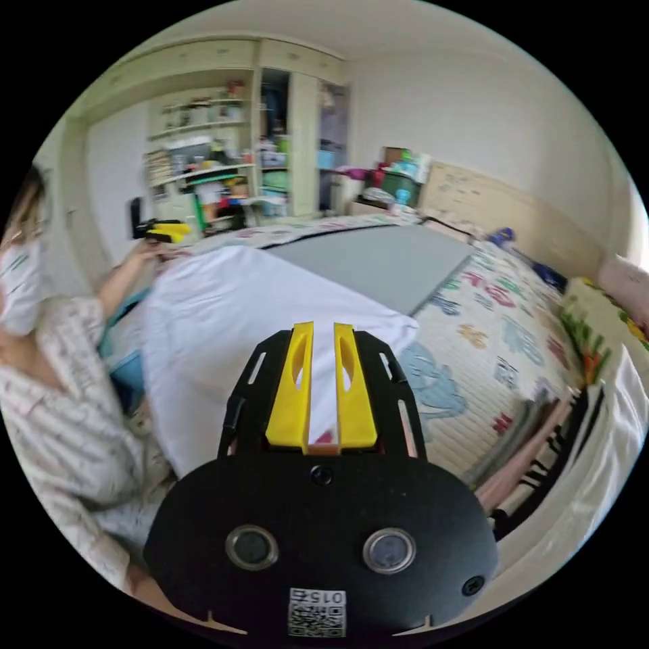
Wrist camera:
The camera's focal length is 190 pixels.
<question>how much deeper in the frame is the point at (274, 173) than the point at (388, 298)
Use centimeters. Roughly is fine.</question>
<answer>approximately 210 centimetres</answer>
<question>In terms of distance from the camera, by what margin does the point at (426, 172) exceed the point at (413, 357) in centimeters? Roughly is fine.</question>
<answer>approximately 171 centimetres</answer>
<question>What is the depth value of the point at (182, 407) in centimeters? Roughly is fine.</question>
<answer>approximately 28 centimetres</answer>
